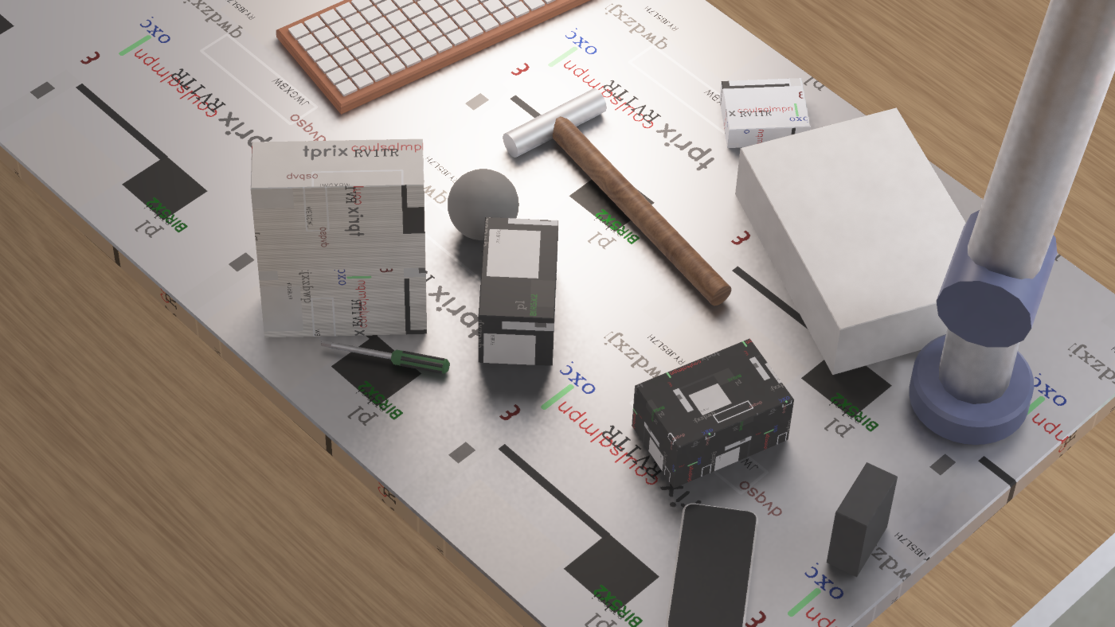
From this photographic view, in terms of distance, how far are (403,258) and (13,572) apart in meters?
1.02

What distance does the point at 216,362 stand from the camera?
352.8 centimetres

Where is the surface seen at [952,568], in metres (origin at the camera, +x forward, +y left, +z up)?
(3.356, -0.483, -0.312)

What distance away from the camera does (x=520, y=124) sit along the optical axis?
2777mm

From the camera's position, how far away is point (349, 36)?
2.83 m

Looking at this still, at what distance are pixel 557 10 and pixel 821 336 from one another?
0.51 meters

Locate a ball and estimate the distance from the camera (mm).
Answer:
[481, 200], 2627 mm

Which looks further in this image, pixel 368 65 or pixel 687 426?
pixel 368 65

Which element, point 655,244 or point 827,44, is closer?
point 655,244

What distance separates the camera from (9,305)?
357.8 cm

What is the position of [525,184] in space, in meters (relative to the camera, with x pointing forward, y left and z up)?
(2.727, 0.032, 0.129)

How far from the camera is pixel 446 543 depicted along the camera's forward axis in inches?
96.83

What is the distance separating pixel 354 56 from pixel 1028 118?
832mm

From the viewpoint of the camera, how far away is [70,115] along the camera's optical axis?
9.087 feet

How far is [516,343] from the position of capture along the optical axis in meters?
2.56

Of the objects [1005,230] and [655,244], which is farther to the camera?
[655,244]

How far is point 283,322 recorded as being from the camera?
2579mm

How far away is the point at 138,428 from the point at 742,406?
1.20 metres
